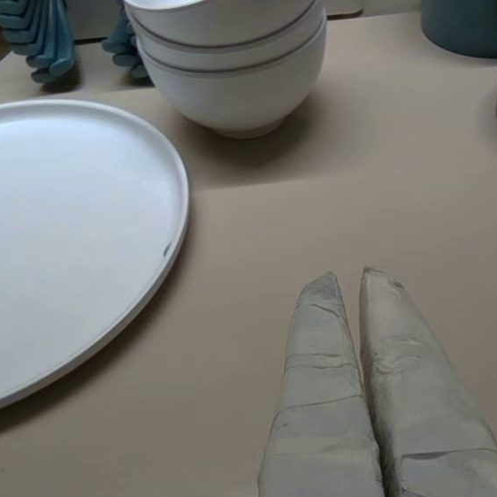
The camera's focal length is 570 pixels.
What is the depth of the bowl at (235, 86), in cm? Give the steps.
True size: about 9.0 cm
Endpoints: (166, 97), (317, 75)
Size in the image = sqrt((317 - 166)^2 + (97 - 75)^2) = 153 px
Depth = focal length * true size / size in the image = 570 * 9.0 / 153 = 33.5 cm
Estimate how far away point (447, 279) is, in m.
0.294
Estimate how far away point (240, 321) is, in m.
0.288
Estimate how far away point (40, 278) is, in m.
0.309
